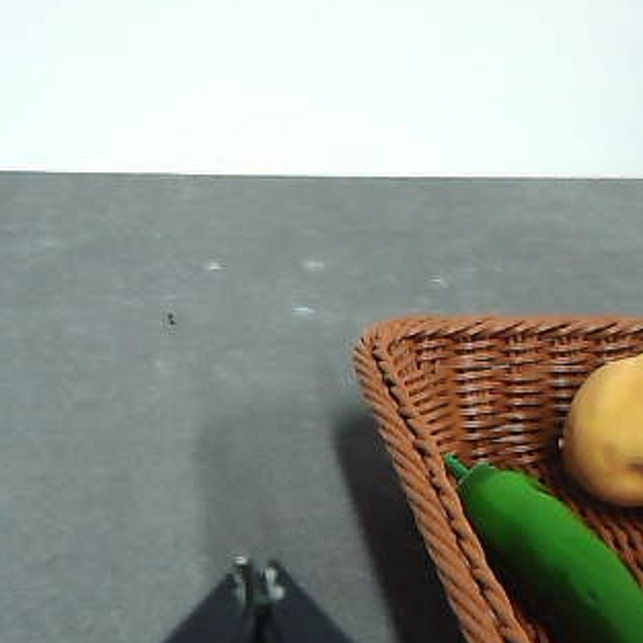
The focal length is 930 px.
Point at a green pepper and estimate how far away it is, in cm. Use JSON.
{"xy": [592, 611], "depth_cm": 27.3}
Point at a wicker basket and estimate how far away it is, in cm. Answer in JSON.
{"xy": [448, 506], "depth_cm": 26.9}
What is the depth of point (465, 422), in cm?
38.7
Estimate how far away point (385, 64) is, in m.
0.740
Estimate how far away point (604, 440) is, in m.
0.336
